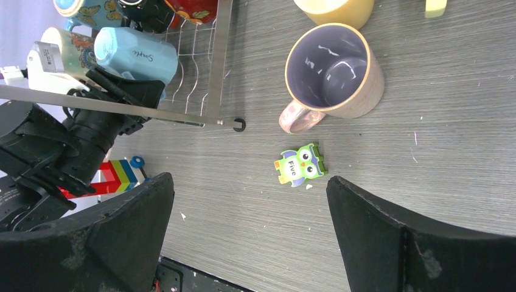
Q1. The gripper tips — how far from the yellow mug seen at 348,12?
A: 23.6 cm B: 51.2 cm
A1. A

